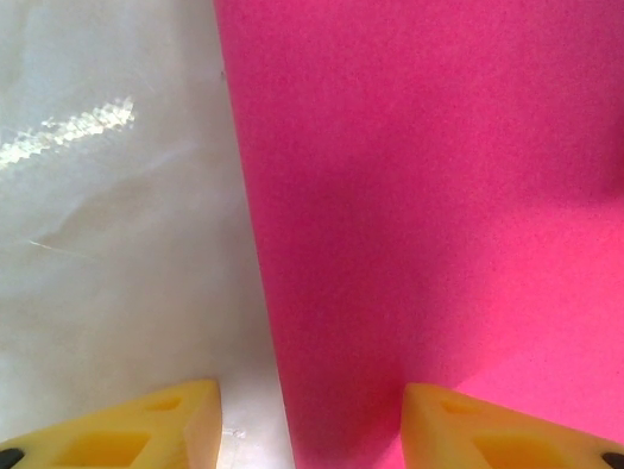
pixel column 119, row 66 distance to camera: 7 cm
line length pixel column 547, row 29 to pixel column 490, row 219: 3 cm
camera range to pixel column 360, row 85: 8 cm
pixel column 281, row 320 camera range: 9 cm
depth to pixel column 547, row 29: 8 cm
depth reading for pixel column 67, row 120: 7 cm
